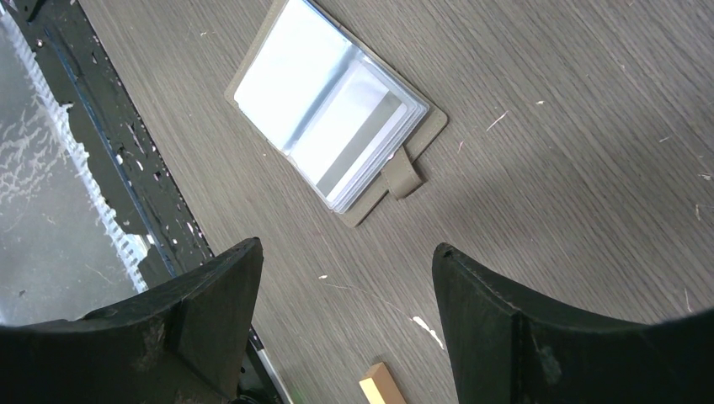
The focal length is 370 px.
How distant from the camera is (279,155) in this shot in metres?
0.294

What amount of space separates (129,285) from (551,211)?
42.3 centimetres

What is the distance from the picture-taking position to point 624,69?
0.190m

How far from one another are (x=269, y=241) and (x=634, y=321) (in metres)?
0.258

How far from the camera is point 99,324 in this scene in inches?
2.62

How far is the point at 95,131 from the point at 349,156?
12.56 inches

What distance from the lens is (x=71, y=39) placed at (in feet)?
1.303

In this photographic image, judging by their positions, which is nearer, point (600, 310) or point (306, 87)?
point (600, 310)

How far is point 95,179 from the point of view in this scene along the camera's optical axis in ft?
1.337

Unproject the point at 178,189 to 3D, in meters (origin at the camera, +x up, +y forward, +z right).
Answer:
(0.017, 0.356, -0.171)

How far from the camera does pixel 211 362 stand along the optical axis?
0.099 m

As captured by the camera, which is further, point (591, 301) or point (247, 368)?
point (247, 368)

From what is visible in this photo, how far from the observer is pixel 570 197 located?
20.8 cm

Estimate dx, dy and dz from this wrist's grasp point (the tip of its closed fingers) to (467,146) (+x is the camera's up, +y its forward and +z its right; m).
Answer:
(0.056, 0.080, 0.076)

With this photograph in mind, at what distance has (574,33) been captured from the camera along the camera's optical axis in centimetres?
19.7

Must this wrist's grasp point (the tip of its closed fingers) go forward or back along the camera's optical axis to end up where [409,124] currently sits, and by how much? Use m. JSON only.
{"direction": "forward", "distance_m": 0.082}

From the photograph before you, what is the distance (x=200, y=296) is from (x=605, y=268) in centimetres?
21.5

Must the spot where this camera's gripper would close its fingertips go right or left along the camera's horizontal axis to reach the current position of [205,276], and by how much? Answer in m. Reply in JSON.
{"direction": "left", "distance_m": 0.039}

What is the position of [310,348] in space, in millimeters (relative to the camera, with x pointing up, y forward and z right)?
(-120, 306, -36)

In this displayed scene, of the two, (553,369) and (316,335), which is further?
(316,335)

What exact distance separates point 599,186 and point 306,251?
0.669 ft

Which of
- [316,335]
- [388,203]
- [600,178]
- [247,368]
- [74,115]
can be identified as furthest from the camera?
[74,115]

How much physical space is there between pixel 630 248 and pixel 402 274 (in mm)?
135

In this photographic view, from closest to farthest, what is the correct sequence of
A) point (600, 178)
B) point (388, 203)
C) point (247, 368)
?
point (600, 178) < point (388, 203) < point (247, 368)

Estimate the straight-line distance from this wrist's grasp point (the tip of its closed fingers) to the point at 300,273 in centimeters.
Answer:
16.2

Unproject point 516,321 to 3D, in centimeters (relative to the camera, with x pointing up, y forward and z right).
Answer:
(-2.4, 7.5, 3.4)

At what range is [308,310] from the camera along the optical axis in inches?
11.88
